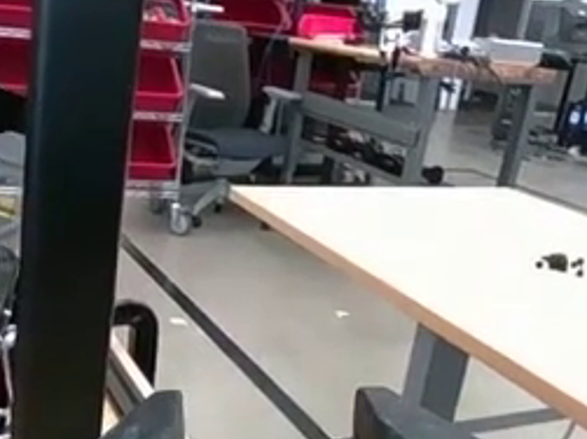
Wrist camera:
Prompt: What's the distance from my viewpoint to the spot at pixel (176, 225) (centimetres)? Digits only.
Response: 382.3

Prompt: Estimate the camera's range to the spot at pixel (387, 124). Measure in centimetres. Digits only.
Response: 365.1

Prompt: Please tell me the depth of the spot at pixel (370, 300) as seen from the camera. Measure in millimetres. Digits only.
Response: 3232

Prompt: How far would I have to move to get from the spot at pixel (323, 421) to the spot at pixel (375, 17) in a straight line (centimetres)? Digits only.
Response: 249.2

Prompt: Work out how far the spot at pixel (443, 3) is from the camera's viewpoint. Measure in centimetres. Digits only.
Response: 313.6

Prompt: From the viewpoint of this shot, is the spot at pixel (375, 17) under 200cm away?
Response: Nope

